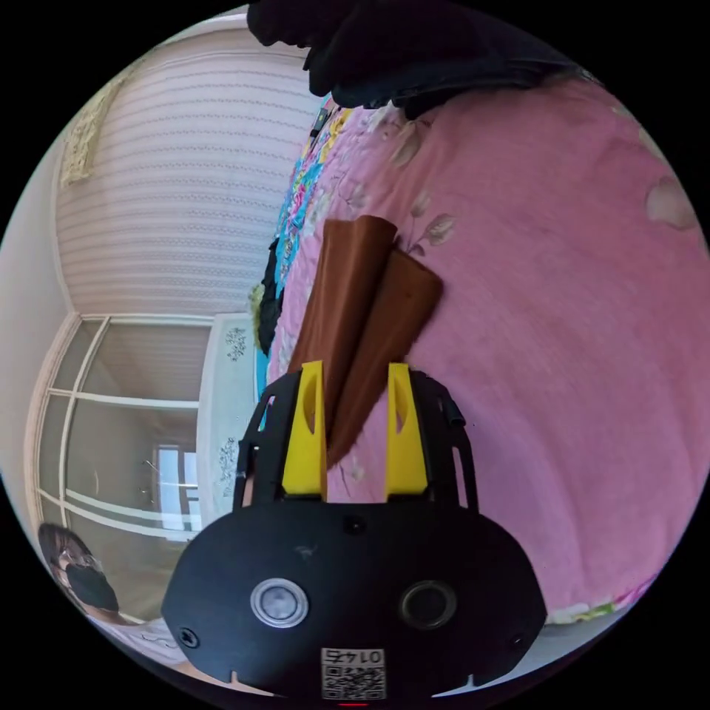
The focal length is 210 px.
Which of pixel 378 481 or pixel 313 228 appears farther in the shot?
pixel 313 228

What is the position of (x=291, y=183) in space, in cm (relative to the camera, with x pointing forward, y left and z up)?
(94.8, 40.2, 109.7)

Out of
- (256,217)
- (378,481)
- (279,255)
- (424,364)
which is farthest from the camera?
(256,217)

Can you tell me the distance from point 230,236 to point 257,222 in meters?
0.240

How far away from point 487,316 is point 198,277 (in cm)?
203.5

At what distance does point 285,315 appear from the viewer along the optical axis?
571 millimetres

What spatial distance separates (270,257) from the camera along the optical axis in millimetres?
1008

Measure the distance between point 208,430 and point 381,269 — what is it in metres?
1.516

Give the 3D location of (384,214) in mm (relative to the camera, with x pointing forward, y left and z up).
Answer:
(179, -28, 151)

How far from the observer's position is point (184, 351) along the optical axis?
4.915ft

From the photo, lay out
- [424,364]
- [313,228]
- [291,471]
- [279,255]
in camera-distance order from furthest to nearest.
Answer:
1. [279,255]
2. [313,228]
3. [424,364]
4. [291,471]

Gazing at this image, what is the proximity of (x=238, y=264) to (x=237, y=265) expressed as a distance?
0.052 feet

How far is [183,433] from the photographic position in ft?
3.872

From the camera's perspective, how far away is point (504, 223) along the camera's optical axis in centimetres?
7.8

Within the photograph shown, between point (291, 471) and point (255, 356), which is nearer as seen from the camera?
point (291, 471)

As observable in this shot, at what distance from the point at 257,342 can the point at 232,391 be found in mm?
444

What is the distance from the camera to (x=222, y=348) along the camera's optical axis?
5.025 feet

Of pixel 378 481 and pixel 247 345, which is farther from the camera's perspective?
pixel 247 345

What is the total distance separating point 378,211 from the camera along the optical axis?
0.624ft

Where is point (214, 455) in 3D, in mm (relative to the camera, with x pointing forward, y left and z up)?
(1076, 919, -593)

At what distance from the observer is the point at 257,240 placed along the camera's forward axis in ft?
4.435

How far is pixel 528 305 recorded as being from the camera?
74 mm
